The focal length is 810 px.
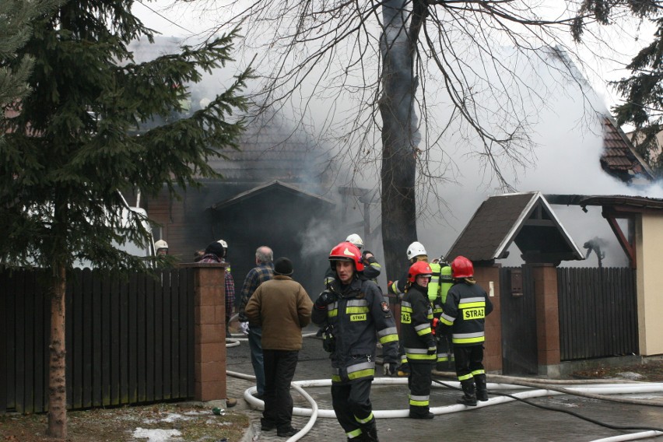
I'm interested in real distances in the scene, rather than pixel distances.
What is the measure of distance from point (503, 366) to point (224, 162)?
929 centimetres

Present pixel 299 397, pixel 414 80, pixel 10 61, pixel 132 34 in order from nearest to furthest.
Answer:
pixel 10 61 → pixel 132 34 → pixel 299 397 → pixel 414 80

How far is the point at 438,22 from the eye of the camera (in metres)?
12.6

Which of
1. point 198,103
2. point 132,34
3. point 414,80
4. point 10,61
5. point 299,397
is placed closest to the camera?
point 10,61

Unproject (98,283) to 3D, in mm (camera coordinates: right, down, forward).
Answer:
(-2403, 646, 8359)

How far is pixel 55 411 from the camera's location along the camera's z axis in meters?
6.87

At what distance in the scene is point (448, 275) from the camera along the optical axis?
10359 millimetres

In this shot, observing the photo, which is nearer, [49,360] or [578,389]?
[49,360]

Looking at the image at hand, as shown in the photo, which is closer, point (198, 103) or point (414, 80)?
point (414, 80)

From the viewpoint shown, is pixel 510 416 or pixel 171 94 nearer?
pixel 171 94

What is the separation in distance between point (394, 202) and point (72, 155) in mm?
7442

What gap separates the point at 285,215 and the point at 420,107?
696cm

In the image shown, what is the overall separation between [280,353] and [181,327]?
5.17ft

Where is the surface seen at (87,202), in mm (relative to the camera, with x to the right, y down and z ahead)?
(-2066, -155, 6867)

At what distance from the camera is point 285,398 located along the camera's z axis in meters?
7.64

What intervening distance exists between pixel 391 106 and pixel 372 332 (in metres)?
6.44

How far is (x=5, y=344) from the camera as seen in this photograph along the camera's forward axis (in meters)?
7.85

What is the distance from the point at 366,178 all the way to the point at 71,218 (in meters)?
8.31

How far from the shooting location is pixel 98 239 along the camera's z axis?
22.7ft

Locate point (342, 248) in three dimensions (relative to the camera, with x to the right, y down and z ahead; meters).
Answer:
(0.09, 0.23, 6.62)

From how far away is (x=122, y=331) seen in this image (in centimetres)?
852

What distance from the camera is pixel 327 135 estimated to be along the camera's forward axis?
12.6 metres

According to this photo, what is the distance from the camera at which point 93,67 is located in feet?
22.0
